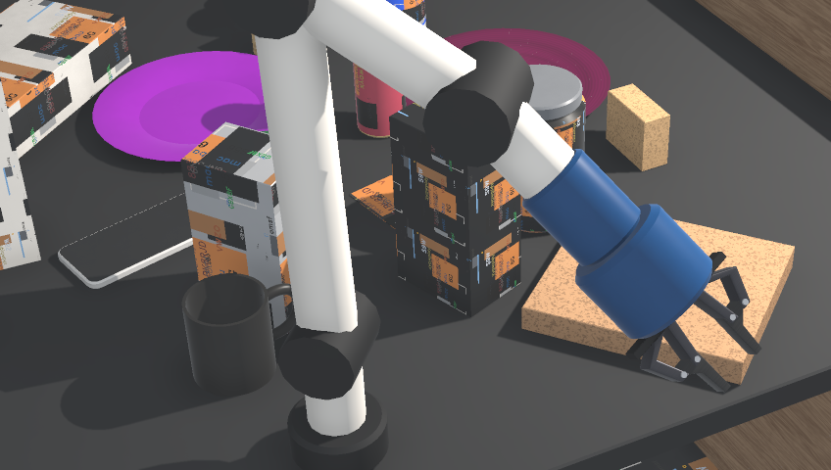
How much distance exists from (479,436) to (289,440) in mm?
156

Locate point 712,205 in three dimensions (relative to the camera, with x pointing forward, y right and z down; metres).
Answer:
(1.550, 0.292, -0.029)

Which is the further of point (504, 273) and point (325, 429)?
point (504, 273)

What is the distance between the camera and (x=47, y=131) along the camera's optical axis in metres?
1.703

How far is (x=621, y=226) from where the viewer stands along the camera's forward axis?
1.078 m

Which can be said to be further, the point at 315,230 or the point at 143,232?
the point at 143,232

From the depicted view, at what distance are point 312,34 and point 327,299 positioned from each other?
219 mm

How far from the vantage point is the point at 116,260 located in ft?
4.924

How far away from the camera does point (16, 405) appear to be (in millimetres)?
1351

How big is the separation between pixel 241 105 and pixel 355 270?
33.0 centimetres

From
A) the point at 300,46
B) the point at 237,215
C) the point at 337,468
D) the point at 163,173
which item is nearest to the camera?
the point at 300,46

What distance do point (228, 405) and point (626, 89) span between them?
552 mm

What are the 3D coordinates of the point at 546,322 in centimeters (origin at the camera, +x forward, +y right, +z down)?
(139.0, 11.5, 7.7)

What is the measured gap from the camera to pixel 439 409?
52.21 inches

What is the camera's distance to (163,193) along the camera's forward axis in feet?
5.266

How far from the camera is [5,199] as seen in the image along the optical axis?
1469 mm

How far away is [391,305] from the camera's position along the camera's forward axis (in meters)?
1.443
